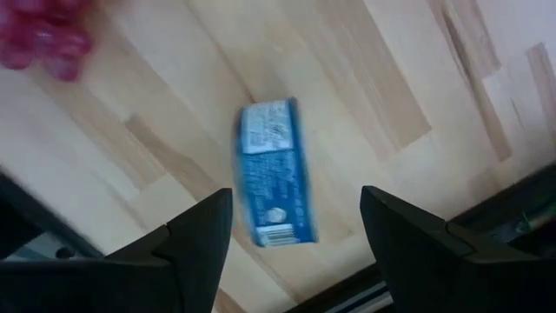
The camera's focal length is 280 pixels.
> Which of these is closer to the viewer: the point at (319, 291) or the point at (287, 107)? Answer in a sentence.
Between the point at (319, 291) and the point at (287, 107), the lens is nearest to the point at (287, 107).
> Roughly how much farther back than the point at (179, 79) is the point at (371, 267), in centimeters? Answer in a sentence.
In this image, the point at (371, 267) is behind the point at (179, 79) by roughly 6.1 centimeters.
> What depth would a depth sensor at the camera report for the point at (274, 257), in centimeters? Answer in a sentence.
The point at (274, 257) has a depth from the camera of 24.6 centimeters.
> If you measured straight from the point at (274, 257) to the point at (294, 86) with a ruler, what would you get, in centimeters? Answer in a sentence.
As the crow flies, the point at (274, 257) to the point at (294, 86) is 14.7 centimeters.
> Depth reading at the point at (294, 86), in centimeters? Answer in a sentence.
The camera depth at the point at (294, 86) is 19.3 centimeters.
> Could you estimate how far the point at (182, 47) is from the camera, in centimeters? Answer in a sentence.
Relative to the camera, the point at (182, 47) sits at a depth of 18.2 centimeters.
> Could you work out the distance between the point at (182, 47) and the point at (371, 267), in centimeters? Answer in a sentence.
The Euclidean distance from the point at (182, 47) to the point at (371, 267) measures 23.3 centimeters.
